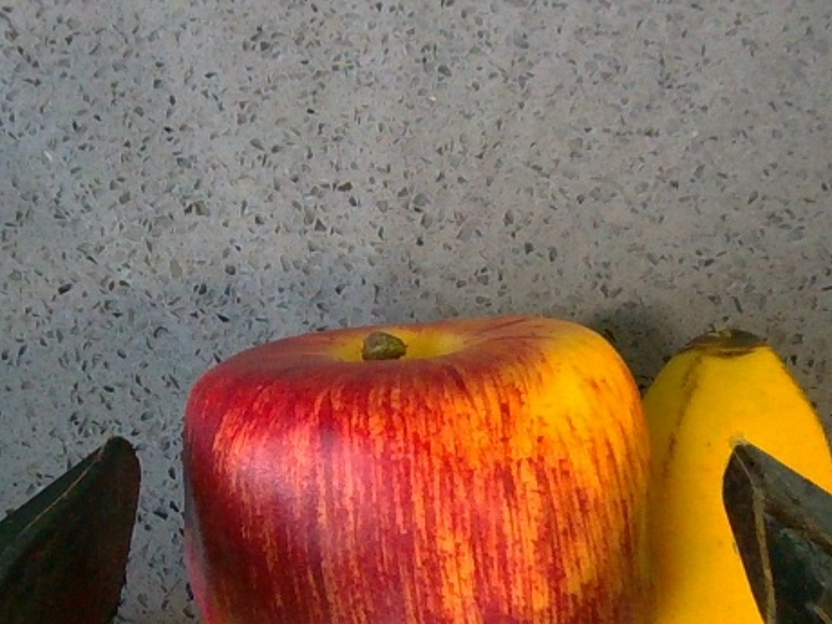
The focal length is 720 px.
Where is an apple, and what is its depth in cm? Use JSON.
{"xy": [415, 514], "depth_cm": 8.0}
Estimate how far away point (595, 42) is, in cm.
18.5
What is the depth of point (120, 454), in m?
0.094
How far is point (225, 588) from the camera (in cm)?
9.1
